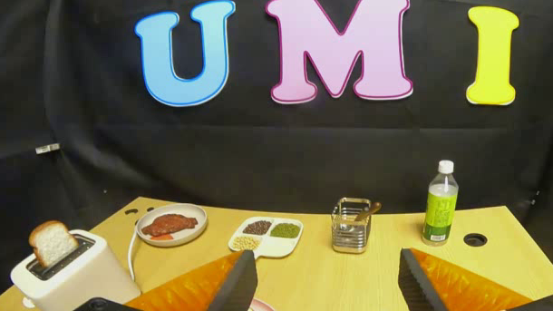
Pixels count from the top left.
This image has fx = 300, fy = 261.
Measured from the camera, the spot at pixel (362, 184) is 82.7 cm away.
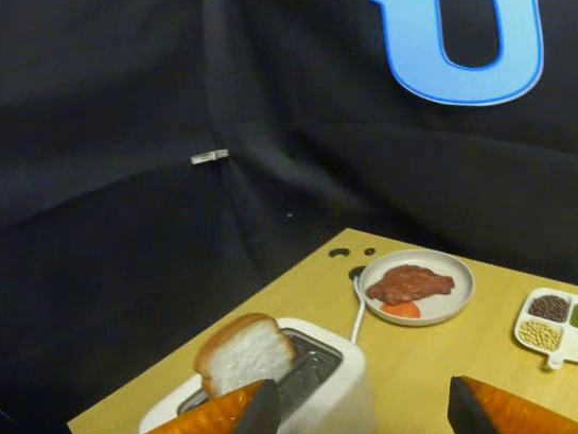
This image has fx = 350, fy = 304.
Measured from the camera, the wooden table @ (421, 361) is 42.8 cm away.
